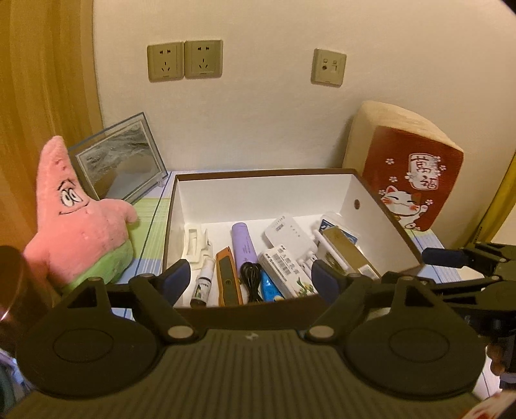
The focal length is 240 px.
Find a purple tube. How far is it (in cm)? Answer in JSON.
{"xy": [244, 252], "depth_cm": 39.9}
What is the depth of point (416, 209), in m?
0.451
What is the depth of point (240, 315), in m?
0.232
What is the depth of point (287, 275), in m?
0.339
